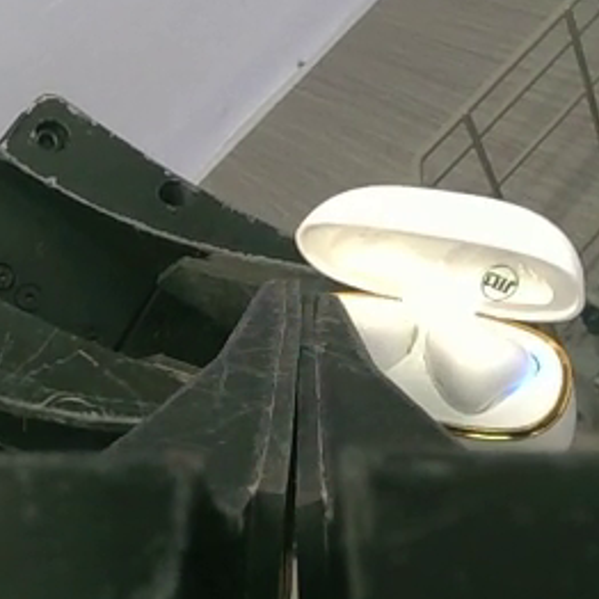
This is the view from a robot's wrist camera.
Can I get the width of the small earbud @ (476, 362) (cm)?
1.6 cm
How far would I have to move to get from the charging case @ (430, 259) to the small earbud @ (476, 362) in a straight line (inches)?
0.9 in
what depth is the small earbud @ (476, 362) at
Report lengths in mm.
150 mm
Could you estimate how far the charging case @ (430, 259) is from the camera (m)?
0.163 m
